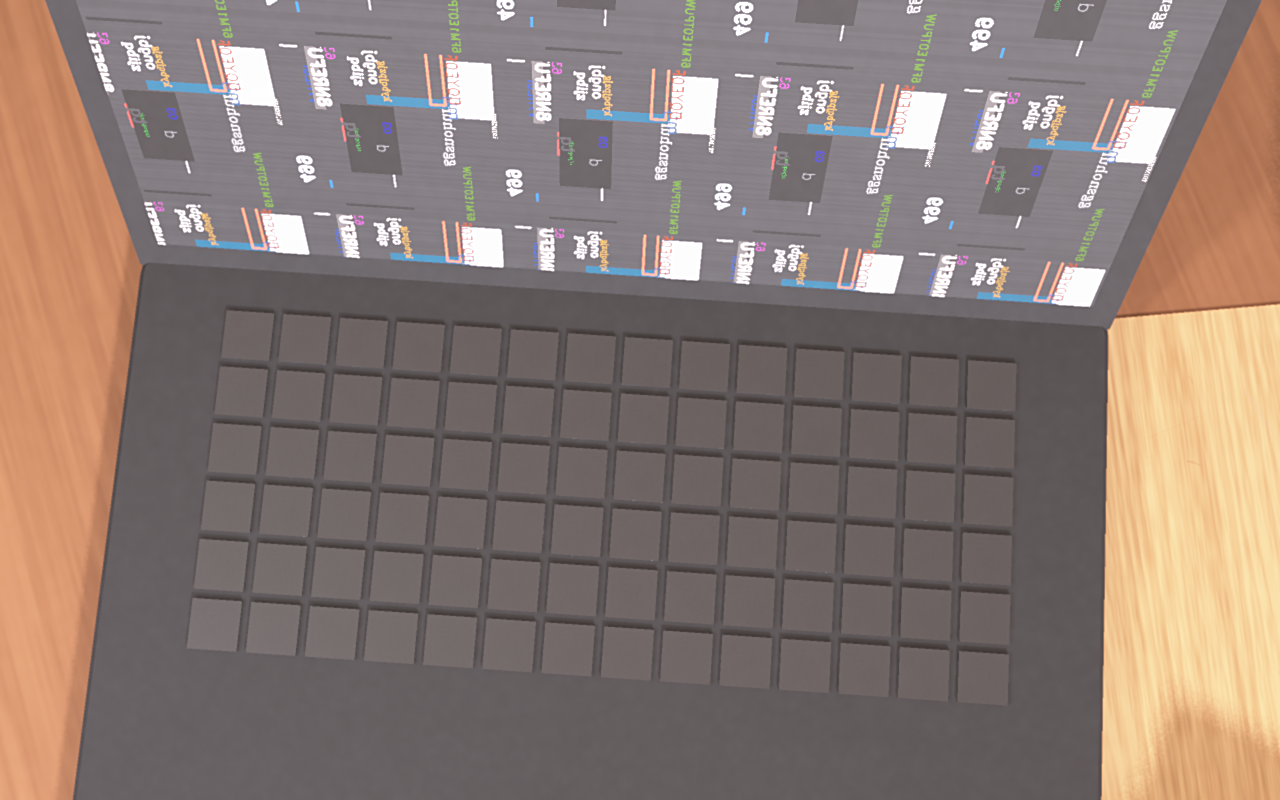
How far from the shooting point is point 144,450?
0.439 metres

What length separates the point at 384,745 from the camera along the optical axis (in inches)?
16.72

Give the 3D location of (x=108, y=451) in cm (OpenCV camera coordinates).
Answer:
(-18.0, 1.7, 45.2)

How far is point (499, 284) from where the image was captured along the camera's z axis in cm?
44.7

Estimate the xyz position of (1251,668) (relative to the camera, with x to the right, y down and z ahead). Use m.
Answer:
(0.202, 0.088, 0.441)

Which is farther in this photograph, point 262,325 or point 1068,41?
point 262,325

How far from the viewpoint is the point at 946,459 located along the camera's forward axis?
438 mm

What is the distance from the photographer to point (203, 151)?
1.340 feet

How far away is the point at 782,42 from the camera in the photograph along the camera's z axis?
0.365 m

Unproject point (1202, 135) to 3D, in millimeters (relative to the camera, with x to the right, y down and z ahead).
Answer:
(197, -93, 469)

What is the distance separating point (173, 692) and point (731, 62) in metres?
0.262

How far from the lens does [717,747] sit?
42.5 cm

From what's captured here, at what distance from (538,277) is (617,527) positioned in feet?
0.284

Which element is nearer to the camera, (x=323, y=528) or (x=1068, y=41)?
(x=1068, y=41)

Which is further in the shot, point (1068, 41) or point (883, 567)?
point (883, 567)

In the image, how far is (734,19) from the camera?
36.1cm

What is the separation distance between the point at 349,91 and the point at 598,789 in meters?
0.227

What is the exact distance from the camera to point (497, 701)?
0.427m

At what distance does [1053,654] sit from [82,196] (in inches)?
14.27

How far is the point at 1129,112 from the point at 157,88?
0.917 feet

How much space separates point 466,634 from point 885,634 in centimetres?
13.5
